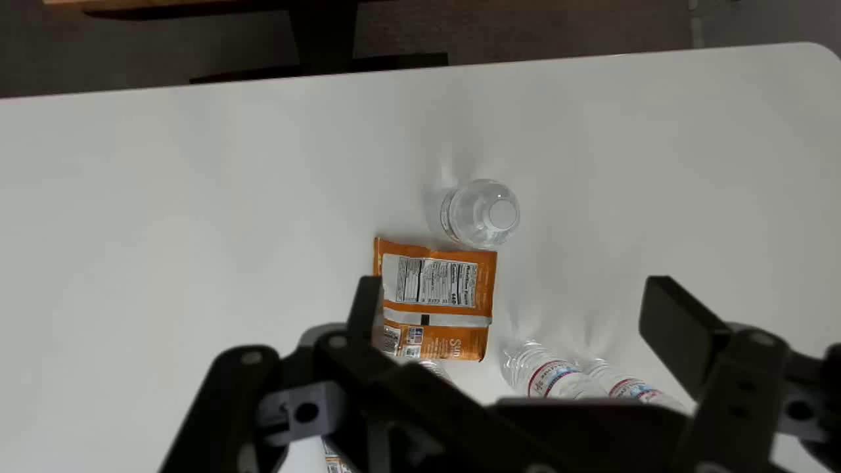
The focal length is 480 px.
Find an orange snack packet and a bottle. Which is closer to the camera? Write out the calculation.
Orange snack packet: at (436, 281), depth ≈ 55.5 cm
Bottle: at (480, 207), depth ≈ 41.1 cm
Comparison: 41.1 < 55.5
Closer to the camera: bottle
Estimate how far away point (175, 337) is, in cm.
53.3
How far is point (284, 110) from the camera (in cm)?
54.1
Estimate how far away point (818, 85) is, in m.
0.651
